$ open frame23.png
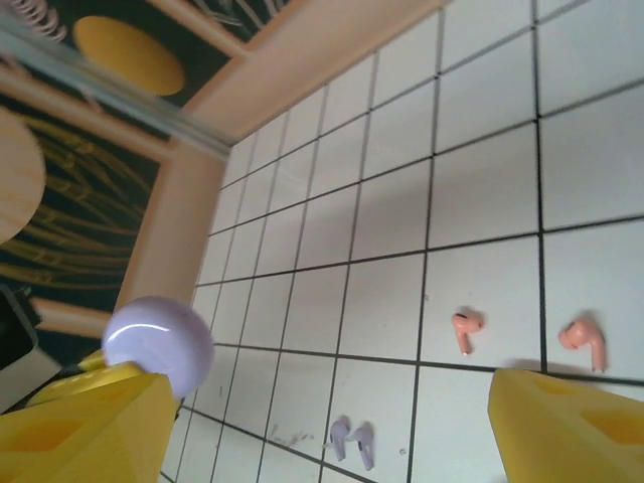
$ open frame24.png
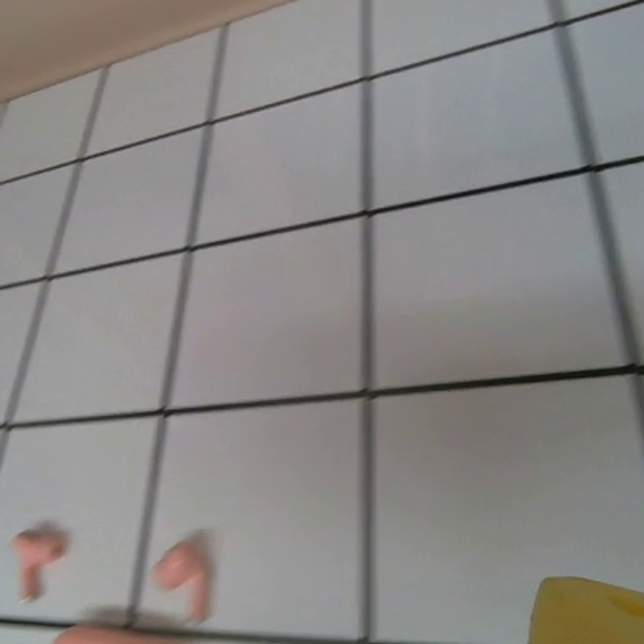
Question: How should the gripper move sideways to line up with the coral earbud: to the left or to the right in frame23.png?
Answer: right

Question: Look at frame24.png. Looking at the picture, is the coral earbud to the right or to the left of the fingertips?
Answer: left

